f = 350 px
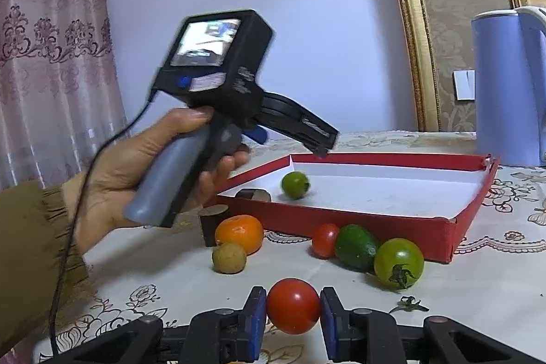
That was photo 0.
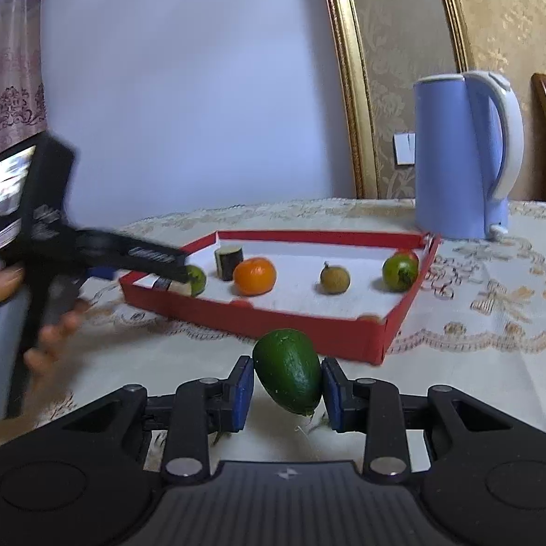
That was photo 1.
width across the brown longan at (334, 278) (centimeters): 2.9
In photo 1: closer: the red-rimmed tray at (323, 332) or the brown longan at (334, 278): red-rimmed tray
